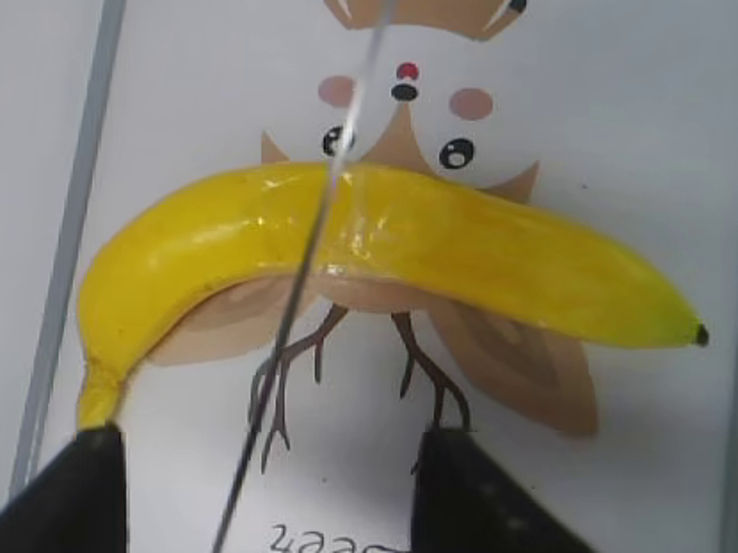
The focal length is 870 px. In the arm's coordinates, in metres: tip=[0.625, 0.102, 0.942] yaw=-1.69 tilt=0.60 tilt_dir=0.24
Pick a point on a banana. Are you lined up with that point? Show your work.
Banana: pixel (443, 237)
Where the gripper would land if lowered vertically: (377, 467)
Error right in the picture ~ 0.023 m
Error up in the picture ~ 0.063 m
Picture right, in the arm's axes = (cos(yaw), sin(yaw)) = (cos(-1.69), sin(-1.69)) = (-0.119, -0.993)
Picture up, in the arm's axes = (-sin(yaw), cos(yaw)) = (0.993, -0.119)
Move = error right * picture right + error up * picture up = 0.023 * (-0.119, -0.993) + 0.063 * (0.993, -0.119) = (0.060, -0.030) m
New position = tip + move = (0.625, 0.102) + (0.060, -0.030) = (0.685, 0.072) m
Length of the move = sqrt(0.060**2 + (-0.030)**2) = 0.067 m
Lined up (within 0.02 m)? 0.067 >= 0.02, so no
